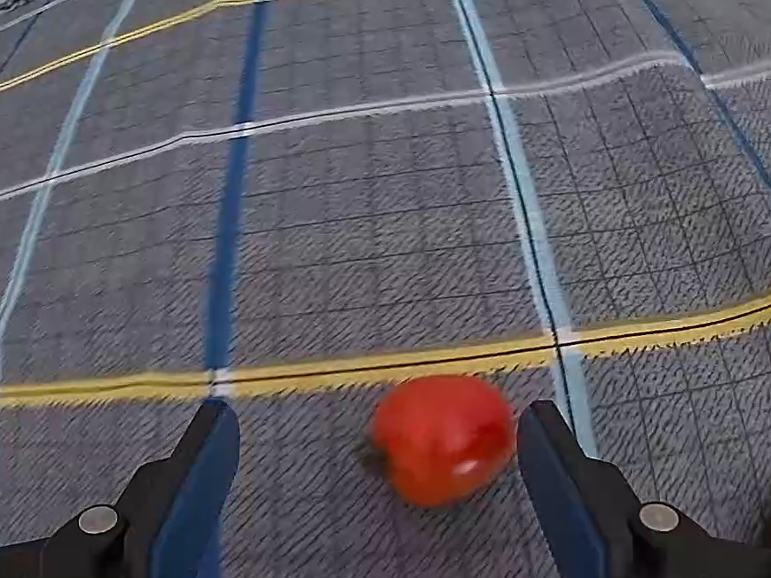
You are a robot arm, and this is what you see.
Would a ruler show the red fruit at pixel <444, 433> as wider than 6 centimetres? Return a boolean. False
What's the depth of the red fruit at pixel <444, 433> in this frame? 10.8 centimetres
